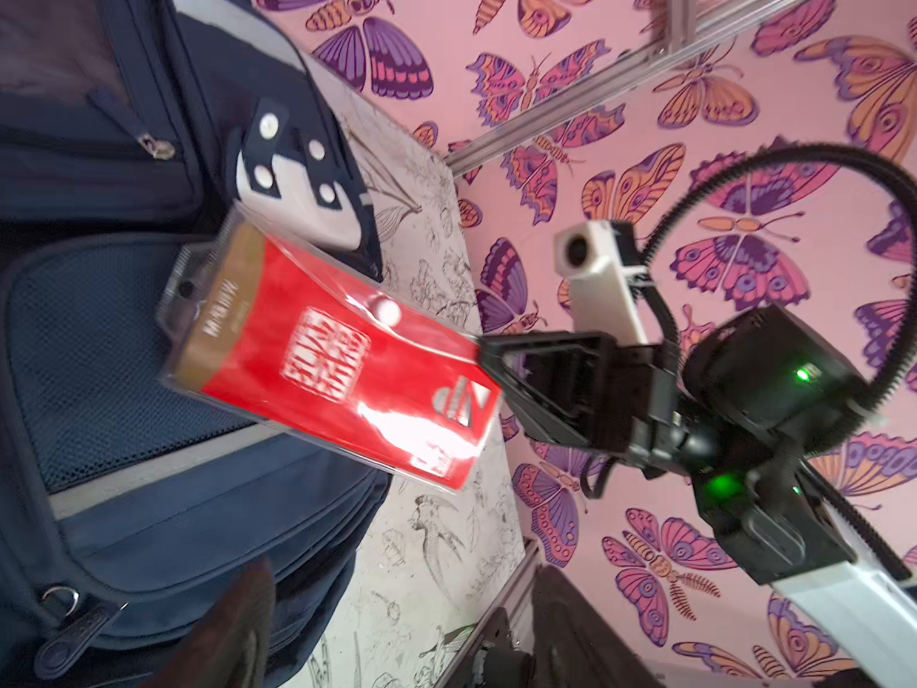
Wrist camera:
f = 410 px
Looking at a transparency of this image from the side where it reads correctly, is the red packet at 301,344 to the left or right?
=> left
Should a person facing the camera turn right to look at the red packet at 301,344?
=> yes
